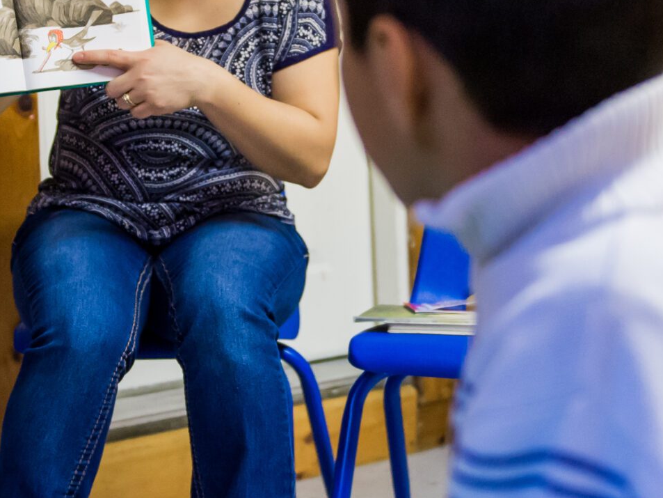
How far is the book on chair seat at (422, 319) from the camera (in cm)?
184.3
